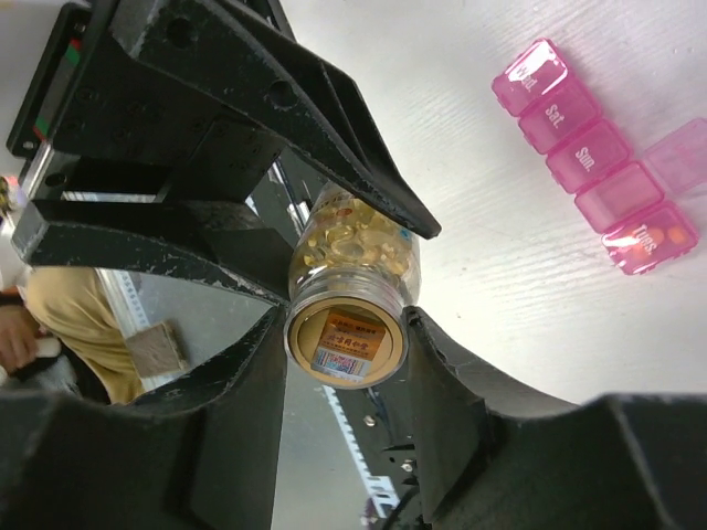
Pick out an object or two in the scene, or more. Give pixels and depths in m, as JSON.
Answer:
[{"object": "magenta pill box", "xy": [586, 155], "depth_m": 0.241}]

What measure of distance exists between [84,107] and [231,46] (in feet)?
0.143

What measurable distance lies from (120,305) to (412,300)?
28.15 inches

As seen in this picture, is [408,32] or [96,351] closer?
[408,32]

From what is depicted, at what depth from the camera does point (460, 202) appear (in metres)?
0.318

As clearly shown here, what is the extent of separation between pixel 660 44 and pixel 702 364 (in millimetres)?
183

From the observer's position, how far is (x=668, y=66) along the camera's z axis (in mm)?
227

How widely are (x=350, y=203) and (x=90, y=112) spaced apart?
0.292 ft

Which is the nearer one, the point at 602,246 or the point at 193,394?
the point at 193,394

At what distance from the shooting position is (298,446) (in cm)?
6.0

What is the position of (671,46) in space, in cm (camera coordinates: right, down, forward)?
(16.7, -11.5, 22.5)

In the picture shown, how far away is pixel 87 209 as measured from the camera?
5.41 inches

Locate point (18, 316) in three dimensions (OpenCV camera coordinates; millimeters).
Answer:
(-757, 113, 964)

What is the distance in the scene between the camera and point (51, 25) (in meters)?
0.107

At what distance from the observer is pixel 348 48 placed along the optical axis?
0.341 metres

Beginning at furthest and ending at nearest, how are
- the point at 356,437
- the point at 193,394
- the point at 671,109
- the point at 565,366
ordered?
the point at 356,437, the point at 565,366, the point at 671,109, the point at 193,394

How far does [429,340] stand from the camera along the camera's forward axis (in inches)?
4.45

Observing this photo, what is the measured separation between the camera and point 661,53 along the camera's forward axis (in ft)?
0.747
